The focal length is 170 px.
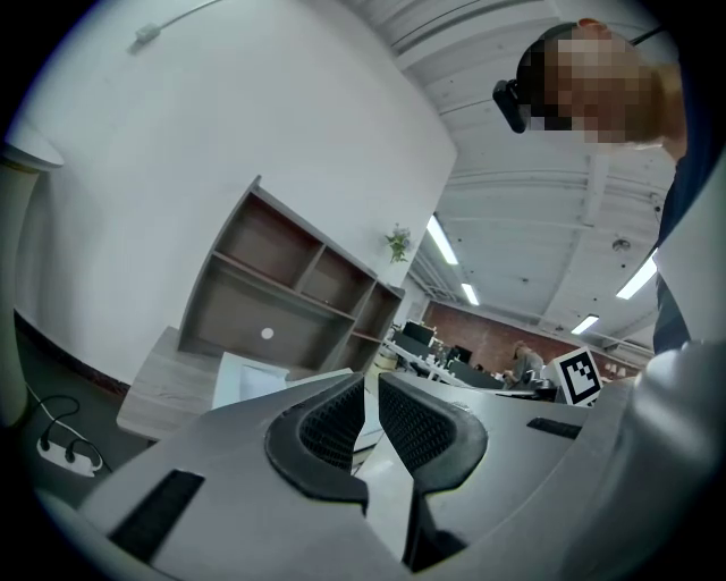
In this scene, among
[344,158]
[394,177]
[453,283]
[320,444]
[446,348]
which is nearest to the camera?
[320,444]

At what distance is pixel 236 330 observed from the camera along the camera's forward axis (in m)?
0.572

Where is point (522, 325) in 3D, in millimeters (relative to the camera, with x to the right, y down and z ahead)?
(4611, 1045, 3989)

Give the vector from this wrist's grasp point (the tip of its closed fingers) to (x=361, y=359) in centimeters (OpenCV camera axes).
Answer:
(-4.0, 36.1, 87.0)

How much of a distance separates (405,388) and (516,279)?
3.881 metres

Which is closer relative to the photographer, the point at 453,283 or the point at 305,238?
the point at 305,238

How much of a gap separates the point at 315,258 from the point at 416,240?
799 mm

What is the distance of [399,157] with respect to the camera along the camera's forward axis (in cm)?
87.4

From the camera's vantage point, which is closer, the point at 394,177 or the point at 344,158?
the point at 344,158

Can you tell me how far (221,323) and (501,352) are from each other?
600.1 centimetres

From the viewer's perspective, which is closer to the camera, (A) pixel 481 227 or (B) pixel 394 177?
(B) pixel 394 177

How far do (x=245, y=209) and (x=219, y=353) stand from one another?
21.03 inches

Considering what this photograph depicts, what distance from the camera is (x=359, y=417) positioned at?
0.094 meters

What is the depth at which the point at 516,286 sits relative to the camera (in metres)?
2.866

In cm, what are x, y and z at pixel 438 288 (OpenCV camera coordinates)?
(198.9, -3.2, 454.3)

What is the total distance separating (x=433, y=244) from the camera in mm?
3193

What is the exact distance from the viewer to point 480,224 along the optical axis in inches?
82.84

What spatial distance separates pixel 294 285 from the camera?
0.627 metres

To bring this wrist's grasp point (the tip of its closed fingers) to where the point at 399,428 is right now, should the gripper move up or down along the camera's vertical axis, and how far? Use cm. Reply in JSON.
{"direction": "down", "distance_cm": 2.6}

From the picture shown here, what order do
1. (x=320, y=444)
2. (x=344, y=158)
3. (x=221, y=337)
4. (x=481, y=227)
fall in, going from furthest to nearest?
(x=481, y=227)
(x=344, y=158)
(x=221, y=337)
(x=320, y=444)

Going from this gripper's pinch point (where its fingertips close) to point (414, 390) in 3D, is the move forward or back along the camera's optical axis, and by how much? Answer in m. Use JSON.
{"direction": "back", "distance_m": 0.028}

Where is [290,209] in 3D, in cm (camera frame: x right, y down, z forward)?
(-30.0, -32.0, 61.0)

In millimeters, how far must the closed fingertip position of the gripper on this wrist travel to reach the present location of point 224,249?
670

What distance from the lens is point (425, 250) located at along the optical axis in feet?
11.655

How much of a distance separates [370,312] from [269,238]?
0.667 meters

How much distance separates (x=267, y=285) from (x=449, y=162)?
170.0 centimetres

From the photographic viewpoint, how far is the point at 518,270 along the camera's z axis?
2.436 meters
